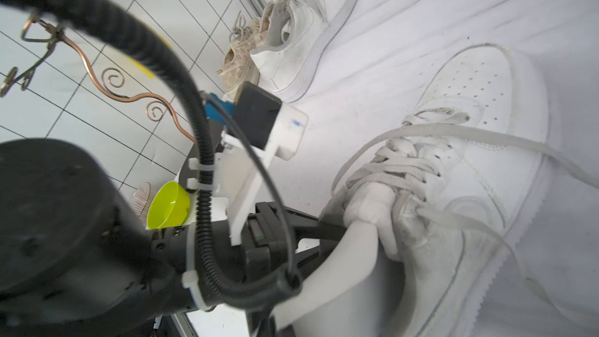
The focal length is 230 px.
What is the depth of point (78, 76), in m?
0.509
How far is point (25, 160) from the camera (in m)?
0.085
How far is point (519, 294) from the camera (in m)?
0.186
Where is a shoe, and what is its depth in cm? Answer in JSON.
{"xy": [311, 13], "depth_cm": 41.9}
